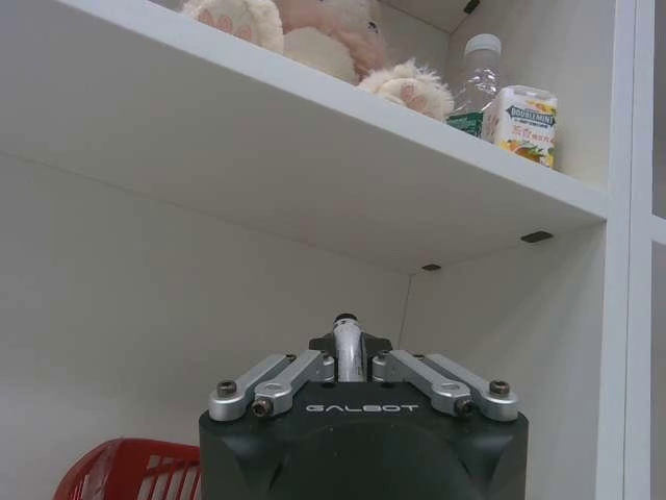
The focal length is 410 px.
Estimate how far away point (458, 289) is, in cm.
36.6
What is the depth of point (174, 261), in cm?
38.6
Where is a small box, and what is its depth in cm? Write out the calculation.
Pixel: (518, 120)
Opposite edges: (484, 118), (555, 129)
Apparent size = sqrt((555 - 484)**2 + (129 - 118)**2) = 72 px
Real size ~ 5.0 cm
Depth = focal length * real size / apparent size = 410 * 5.0 / 72 = 28.5 cm
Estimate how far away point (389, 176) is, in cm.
24.8
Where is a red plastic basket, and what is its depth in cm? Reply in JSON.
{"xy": [123, 469], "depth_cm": 31.9}
